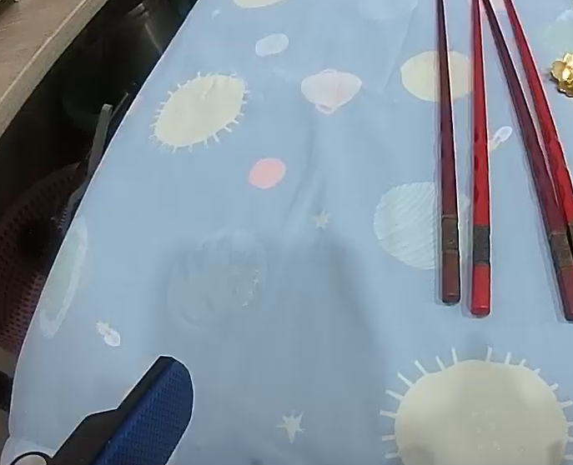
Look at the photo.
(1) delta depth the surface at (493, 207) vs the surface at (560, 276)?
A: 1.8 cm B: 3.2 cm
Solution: B
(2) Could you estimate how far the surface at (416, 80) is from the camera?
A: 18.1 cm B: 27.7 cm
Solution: B
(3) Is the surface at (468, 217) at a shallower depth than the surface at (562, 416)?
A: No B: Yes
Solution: A
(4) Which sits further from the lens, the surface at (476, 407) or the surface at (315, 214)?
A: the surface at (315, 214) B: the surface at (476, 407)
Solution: A
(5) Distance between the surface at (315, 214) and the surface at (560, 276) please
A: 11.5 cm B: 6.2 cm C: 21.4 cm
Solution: A
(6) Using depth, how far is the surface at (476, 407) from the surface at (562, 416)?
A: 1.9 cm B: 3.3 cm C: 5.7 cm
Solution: B
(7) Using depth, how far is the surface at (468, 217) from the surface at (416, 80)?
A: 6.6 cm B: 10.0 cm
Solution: B
